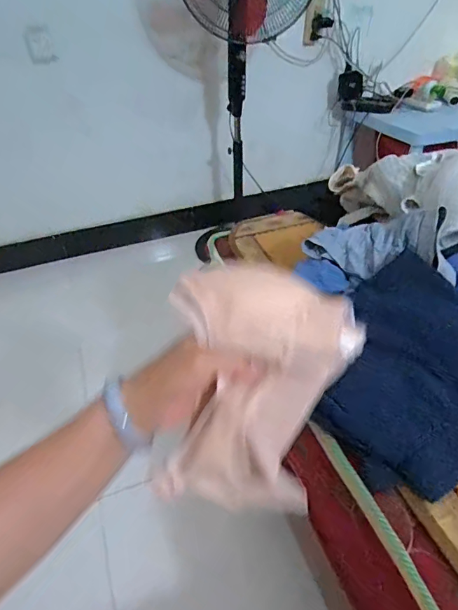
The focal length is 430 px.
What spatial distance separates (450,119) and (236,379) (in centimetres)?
204.7

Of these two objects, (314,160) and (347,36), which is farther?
(314,160)

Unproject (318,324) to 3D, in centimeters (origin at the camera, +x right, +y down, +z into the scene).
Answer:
(7.3, 1.6, 34.5)

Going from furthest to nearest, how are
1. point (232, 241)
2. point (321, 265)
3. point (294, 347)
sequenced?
point (232, 241) → point (321, 265) → point (294, 347)

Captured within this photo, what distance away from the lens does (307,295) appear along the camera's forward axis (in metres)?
0.346

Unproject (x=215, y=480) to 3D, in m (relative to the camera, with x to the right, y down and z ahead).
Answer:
(-0.012, 0.156, 0.377)

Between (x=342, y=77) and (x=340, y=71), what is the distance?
0.029 meters

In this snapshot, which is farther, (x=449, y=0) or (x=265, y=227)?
(x=449, y=0)

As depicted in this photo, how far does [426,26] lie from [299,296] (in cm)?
237.3

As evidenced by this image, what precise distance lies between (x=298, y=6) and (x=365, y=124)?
771mm

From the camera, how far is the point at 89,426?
0.358 m

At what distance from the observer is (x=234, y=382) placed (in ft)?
1.175

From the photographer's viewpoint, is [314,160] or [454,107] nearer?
[454,107]

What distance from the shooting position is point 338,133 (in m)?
2.280

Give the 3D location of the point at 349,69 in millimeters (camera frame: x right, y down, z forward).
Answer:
(575, -1123, 2028)

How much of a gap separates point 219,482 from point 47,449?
0.148m

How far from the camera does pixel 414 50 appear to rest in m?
2.111

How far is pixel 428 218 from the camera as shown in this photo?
0.612 meters

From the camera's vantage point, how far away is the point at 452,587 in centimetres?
38.8

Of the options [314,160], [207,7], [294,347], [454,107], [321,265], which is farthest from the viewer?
[314,160]

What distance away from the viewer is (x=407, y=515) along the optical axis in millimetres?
437

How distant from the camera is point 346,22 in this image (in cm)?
194.1

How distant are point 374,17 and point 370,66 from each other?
0.196m
